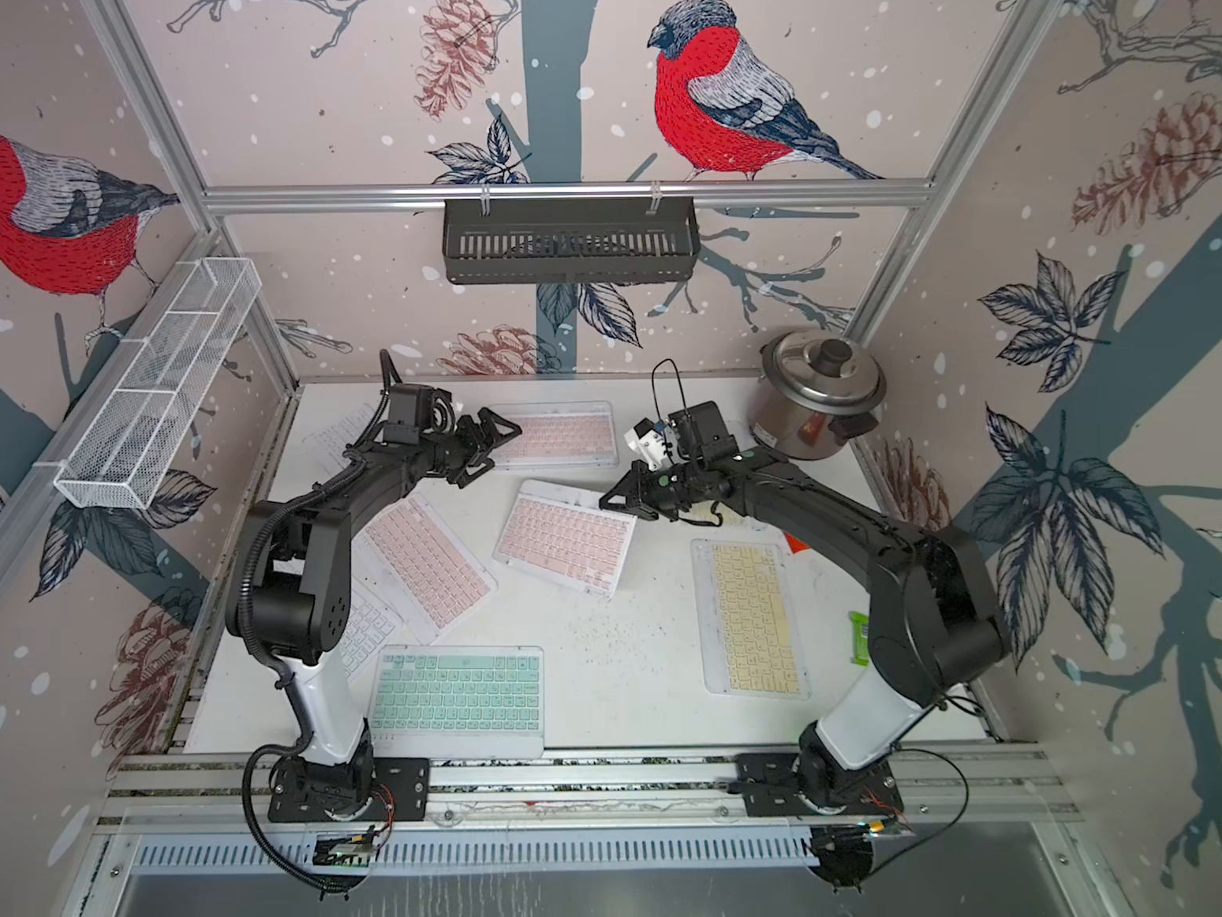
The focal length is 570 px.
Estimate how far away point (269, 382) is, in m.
1.240
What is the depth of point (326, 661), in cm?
54.1
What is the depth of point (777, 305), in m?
1.146
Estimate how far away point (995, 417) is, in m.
0.814
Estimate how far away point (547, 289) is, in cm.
111.9
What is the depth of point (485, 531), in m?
0.988
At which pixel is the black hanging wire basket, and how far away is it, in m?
(651, 245), 0.952 m
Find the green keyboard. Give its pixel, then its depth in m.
(431, 701), 0.821 m
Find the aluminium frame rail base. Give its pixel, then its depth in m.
(999, 792), 0.758 m
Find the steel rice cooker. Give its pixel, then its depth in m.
(814, 392), 0.954 m
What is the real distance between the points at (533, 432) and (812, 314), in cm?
61.4
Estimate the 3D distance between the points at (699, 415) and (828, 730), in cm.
38.4
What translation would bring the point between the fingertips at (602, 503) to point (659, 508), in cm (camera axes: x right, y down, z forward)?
7.0, -0.4, -7.5
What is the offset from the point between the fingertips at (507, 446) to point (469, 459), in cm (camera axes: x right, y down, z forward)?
-5.2, 1.7, -9.1
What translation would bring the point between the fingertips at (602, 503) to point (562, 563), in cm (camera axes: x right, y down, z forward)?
-6.0, 9.1, 0.4
